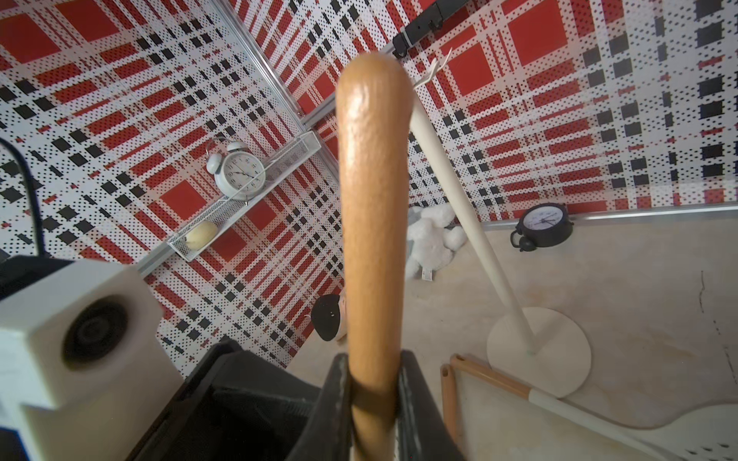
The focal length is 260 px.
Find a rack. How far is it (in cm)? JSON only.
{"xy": [226, 210], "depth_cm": 63.0}
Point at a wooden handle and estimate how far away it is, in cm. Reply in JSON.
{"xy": [477, 370], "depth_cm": 40.8}
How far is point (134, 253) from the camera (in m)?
0.582
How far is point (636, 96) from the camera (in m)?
0.402
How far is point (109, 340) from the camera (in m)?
0.084
